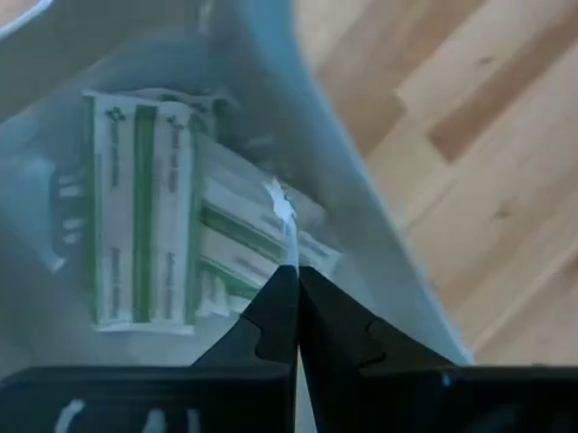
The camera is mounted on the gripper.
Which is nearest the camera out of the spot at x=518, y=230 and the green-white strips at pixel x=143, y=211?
Looking at the spot at x=518, y=230 and the green-white strips at pixel x=143, y=211, what sits nearer the lens is the green-white strips at pixel x=143, y=211.
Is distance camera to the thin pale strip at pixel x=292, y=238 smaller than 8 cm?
No.
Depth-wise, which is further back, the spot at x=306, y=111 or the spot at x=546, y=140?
Measured from the camera, the farther of the spot at x=306, y=111 and the spot at x=546, y=140 is the spot at x=546, y=140.
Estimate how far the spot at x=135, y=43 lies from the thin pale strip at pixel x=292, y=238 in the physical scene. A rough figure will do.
Going straight from the thin pale strip at pixel x=292, y=238 to the spot at x=135, y=43 covers 10 cm.
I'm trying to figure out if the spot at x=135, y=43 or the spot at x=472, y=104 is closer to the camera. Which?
Between the spot at x=135, y=43 and the spot at x=472, y=104, the one that comes first in depth is the spot at x=135, y=43.
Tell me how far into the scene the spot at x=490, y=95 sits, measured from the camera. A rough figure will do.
The distance from the camera to the spot at x=490, y=95 comes out to 18 cm.
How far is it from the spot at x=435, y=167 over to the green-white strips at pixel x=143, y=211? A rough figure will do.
The direct distance between the spot at x=435, y=167 and the green-white strips at pixel x=143, y=211 works out to 13 cm.
